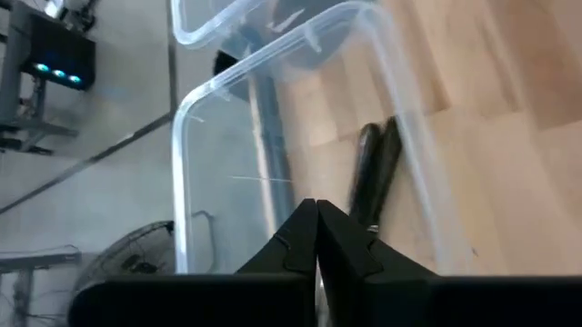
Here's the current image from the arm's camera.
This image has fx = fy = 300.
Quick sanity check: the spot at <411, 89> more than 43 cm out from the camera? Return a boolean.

false

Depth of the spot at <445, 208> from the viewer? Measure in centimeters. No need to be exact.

approx. 26 cm

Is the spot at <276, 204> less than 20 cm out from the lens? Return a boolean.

false

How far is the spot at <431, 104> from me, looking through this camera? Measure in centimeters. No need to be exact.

approx. 29 cm

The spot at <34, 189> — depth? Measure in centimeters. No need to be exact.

approx. 326 cm

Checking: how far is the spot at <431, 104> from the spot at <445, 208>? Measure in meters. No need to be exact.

approx. 0.10 m

